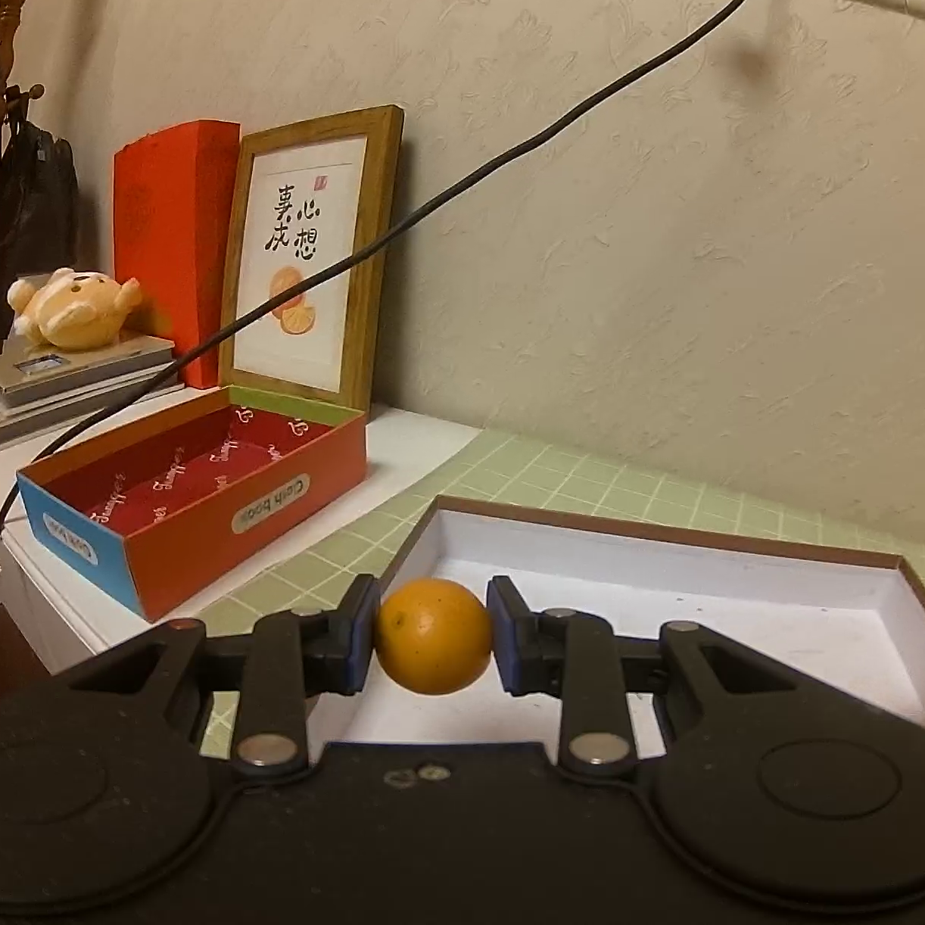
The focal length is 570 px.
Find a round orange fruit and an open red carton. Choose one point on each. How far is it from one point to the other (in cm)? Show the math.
Round orange fruit: at (432, 636), depth ≈ 12.9 cm
Open red carton: at (207, 506), depth ≈ 31.6 cm
Gap across the image ≈ 13.7 cm
Depth gap = 31.6 - 12.9 = 18.7 cm
Distance = √(gap across the image² + depth gap²) = √(13.7² + 18.7²) = 23.2 cm
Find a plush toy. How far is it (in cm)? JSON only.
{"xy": [71, 309], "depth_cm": 61.0}
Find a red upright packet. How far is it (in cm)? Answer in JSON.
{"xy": [173, 244], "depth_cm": 65.9}
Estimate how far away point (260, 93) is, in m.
0.633
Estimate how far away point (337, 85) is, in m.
0.571
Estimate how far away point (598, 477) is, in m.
0.478
